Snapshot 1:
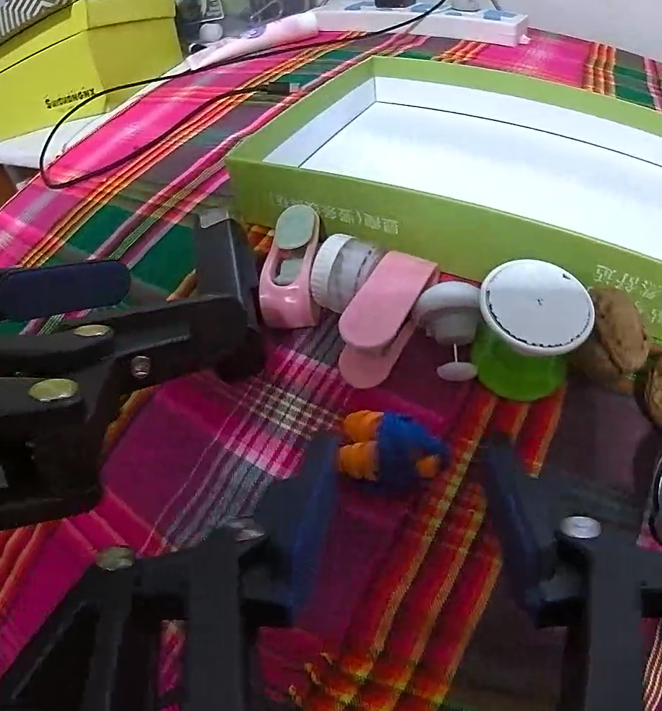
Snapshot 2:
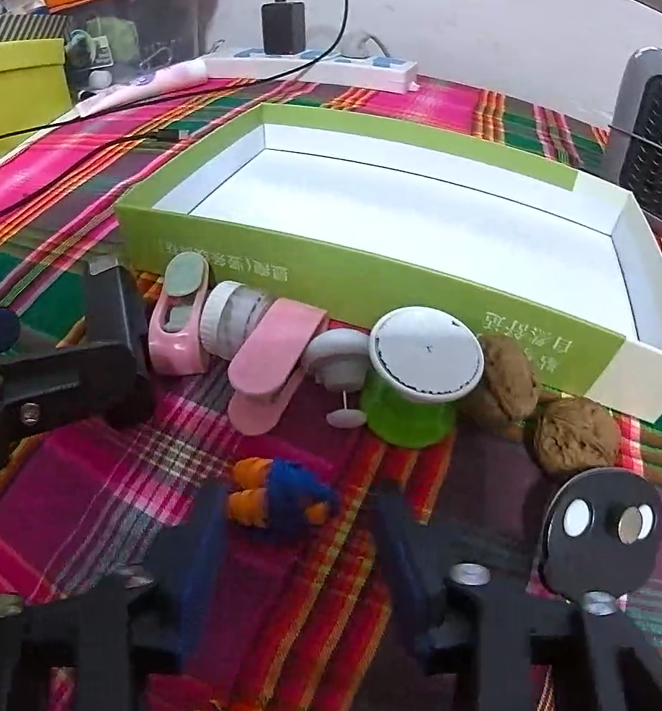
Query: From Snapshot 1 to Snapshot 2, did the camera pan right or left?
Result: right
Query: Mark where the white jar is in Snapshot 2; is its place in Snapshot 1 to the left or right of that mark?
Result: right
